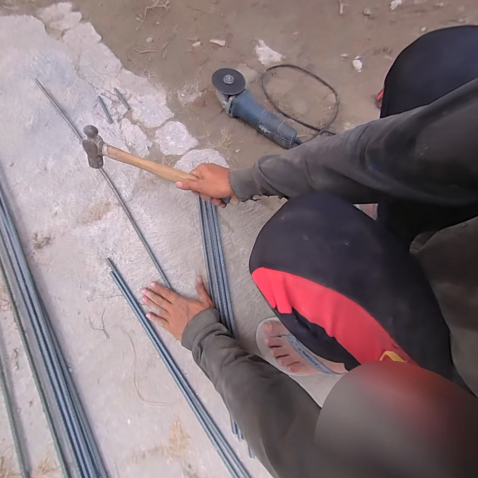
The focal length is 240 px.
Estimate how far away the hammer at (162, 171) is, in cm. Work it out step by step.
Edges: (83, 128), (237, 203)
Actual size parallel to the image plane ≈ 35.7 cm
Size in the image = √((237 - 83)² + (203 - 128)²) = 171 px
Depth = focal length · actual size / size in the image = 240 · 35.7 / 171 = 50.1 cm
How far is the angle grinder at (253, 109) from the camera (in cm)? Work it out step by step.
Edges: (214, 72), (287, 149)
Actual size parallel to the image plane ≈ 30.9 cm
Size in the image = √((287 - 214)² + (149 - 72)²) = 106 px
Depth = focal length · actual size / size in the image = 240 · 30.9 / 106 = 70.0 cm
